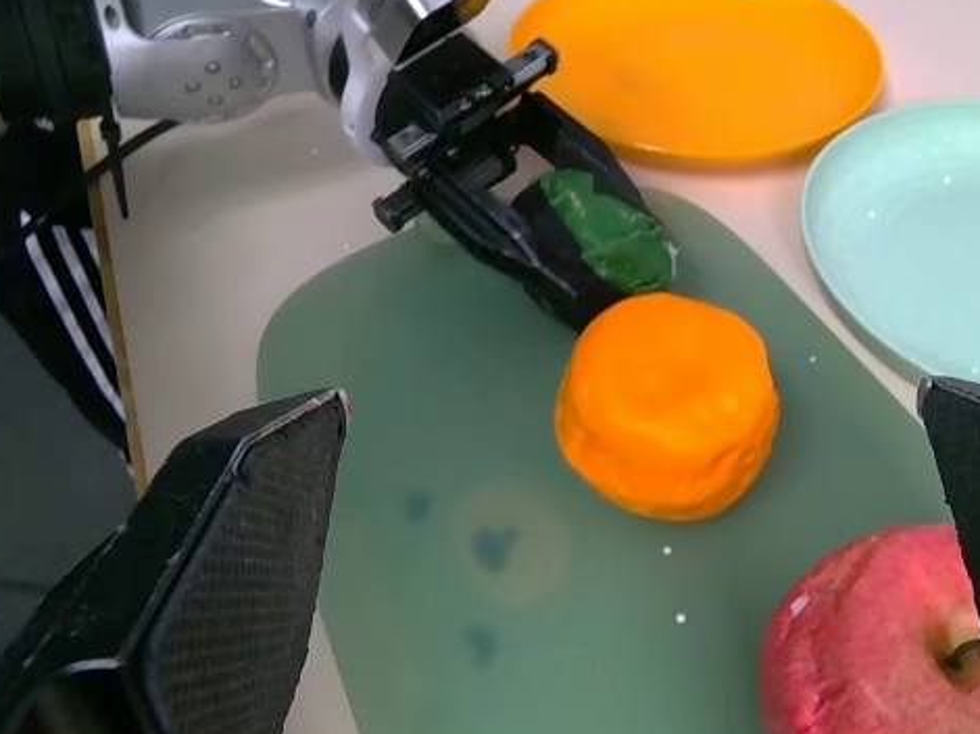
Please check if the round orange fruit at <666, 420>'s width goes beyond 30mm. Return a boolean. True
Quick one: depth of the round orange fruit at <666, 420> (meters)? 0.238m
